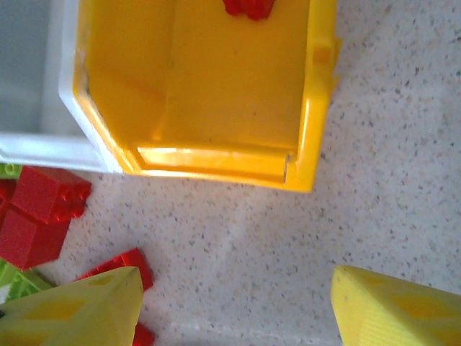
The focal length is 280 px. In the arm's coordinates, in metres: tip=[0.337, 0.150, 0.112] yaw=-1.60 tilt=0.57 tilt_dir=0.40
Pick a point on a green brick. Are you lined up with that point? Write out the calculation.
Green brick: at (10, 171)
Spot straight below the gripper: (274, 233)
Error right in the picture ≈ -0.208 m
Error up in the picture ≈ 0.047 m
Picture right, in the arm's axes = (cos(yaw), sin(yaw)) = (cos(-1.60), sin(-1.60)) = (-0.029, -1.000)
Picture up, in the arm's axes = (-sin(yaw), cos(yaw)) = (1.000, -0.029)
Move = error right × picture right + error up × picture up = -0.208 × (-0.029, -1.000) + 0.047 × (1.000, -0.029) = (0.053, 0.207) m
New position = tip + move = (0.337, 0.150) + (0.053, 0.207) = (0.390, 0.357) m
Distance to move = √(0.053² + 0.207²) = 0.214 m
Lined up (within 0.02 m)? 0.214 ≥ 0.02, so no
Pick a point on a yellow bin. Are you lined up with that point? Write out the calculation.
Yellow bin: at (191, 90)
Spot straight below the gripper: (274, 233)
Error right in the picture ≈ -0.056 m
Error up in the picture ≈ 0.101 m
Picture right, in the arm's axes = (cos(yaw), sin(yaw)) = (cos(-1.60), sin(-1.60)) = (-0.029, -1.000)
Picture up, in the arm's axes = (-sin(yaw), cos(yaw)) = (1.000, -0.029)
Move = error right × picture right + error up × picture up = -0.056 × (-0.029, -1.000) + 0.101 × (1.000, -0.029) = (0.103, 0.053) m
New position = tip + move = (0.337, 0.150) + (0.103, 0.053) = (0.440, 0.203) m
Distance to move = √(0.103² + 0.053²) = 0.116 m
Lined up (within 0.02 m)? 0.116 ≥ 0.02, so no
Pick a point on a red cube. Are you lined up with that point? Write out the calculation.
Red cube: at (31, 243)
Spot straight below the gripper: (274, 233)
Error right in the picture ≈ -0.175 m
Error up in the picture ≈ -0.008 m
Picture right, in the arm's axes = (cos(yaw), sin(yaw)) = (cos(-1.60), sin(-1.60)) = (-0.029, -1.000)
Picture up, in the arm's axes = (-sin(yaw), cos(yaw)) = (1.000, -0.029)
Move = error right × picture right + error up × picture up = -0.175 × (-0.029, -1.000) + (-0.008) × (1.000, -0.029) = (-0.003, 0.175) m
New position = tip + move = (0.337, 0.150) + (-0.003, 0.175) = (0.334, 0.325) m
Distance to move = √((-0.003)² + 0.175²) = 0.175 m
Lined up (within 0.02 m)? 0.175 ≥ 0.02, so no
